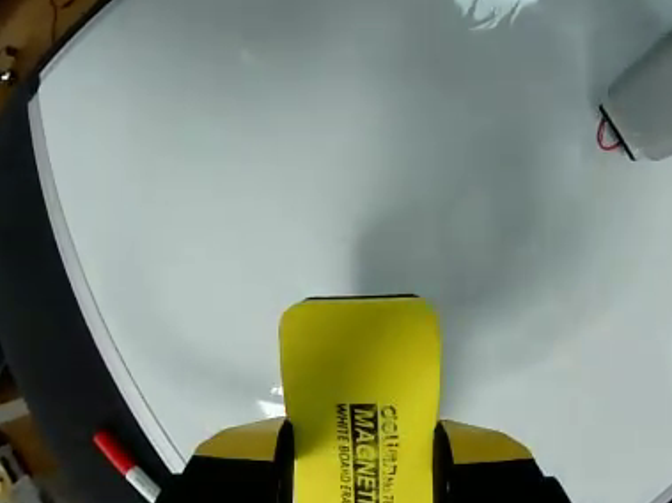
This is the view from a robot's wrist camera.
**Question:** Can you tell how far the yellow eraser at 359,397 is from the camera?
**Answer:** 0.117 metres.

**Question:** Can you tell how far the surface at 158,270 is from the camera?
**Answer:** 0.210 metres.

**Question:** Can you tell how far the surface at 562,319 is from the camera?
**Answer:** 0.172 metres.

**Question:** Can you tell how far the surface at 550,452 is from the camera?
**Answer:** 0.170 metres.

